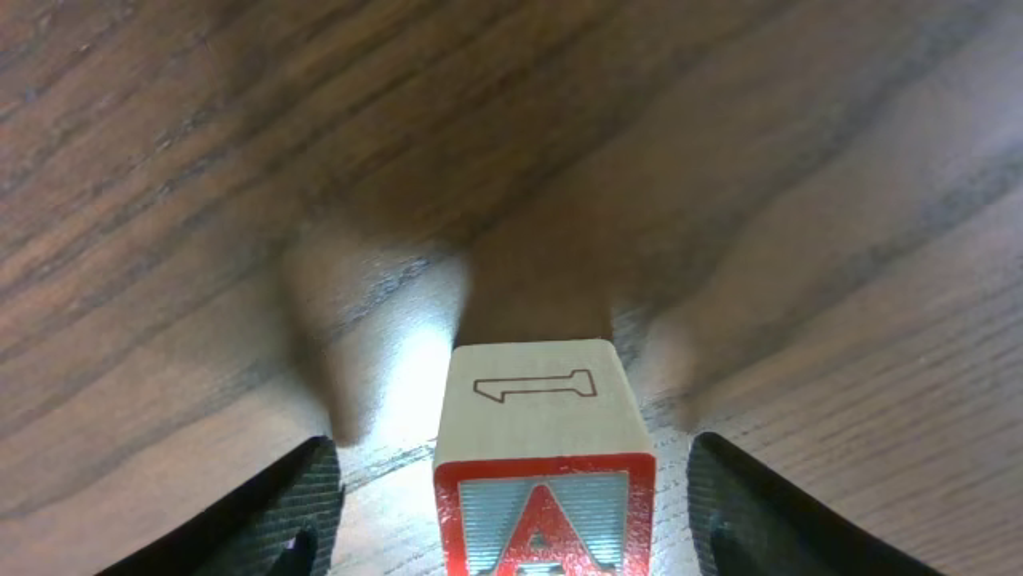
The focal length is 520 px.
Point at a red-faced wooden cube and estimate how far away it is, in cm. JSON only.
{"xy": [545, 464], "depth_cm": 6.6}
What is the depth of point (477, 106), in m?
0.080
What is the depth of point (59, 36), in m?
0.075
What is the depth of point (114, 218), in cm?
8.6
